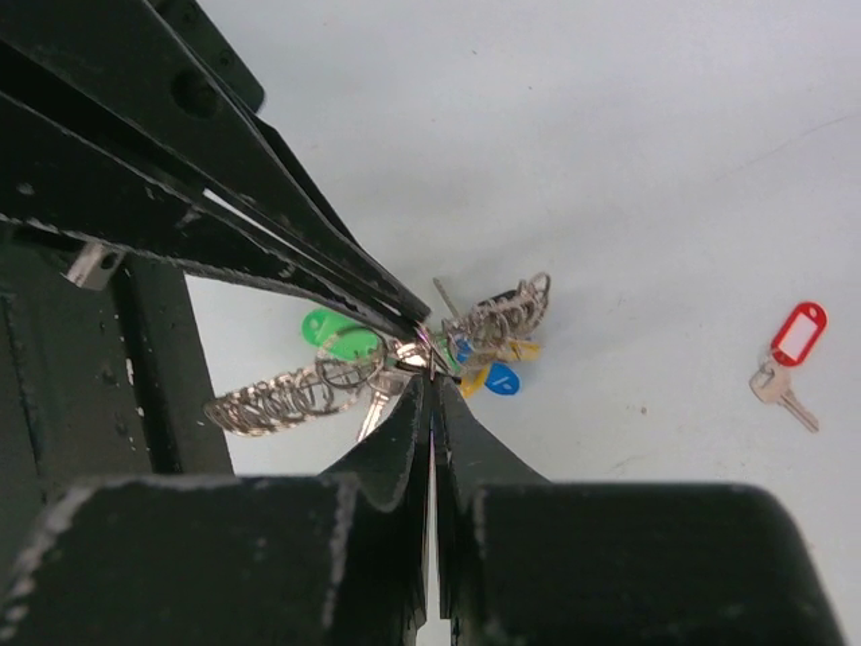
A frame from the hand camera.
Prompt: If air were blown at the silver key at (772,382) from the outside inward toward the photo's middle, which way would the silver key at (772,382) be pushed, right or left?
Response: left

Prompt: Suppose you stand behind the camera facing the same way. Which shoulder, left or right, is the silver key at (772,382) closer to?
Response: right

